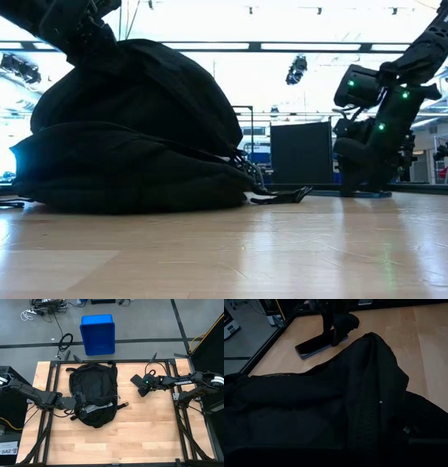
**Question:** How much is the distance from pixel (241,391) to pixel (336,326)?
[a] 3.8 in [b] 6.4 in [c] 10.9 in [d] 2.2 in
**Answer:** c

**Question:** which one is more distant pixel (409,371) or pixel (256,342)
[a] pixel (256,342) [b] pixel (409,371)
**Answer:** a

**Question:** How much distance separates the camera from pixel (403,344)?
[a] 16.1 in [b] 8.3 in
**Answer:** a

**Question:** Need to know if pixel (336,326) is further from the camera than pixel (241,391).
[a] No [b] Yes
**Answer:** b

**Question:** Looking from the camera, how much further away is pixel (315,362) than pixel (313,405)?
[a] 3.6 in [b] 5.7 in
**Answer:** b

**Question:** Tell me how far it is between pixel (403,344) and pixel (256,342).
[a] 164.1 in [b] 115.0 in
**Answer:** b

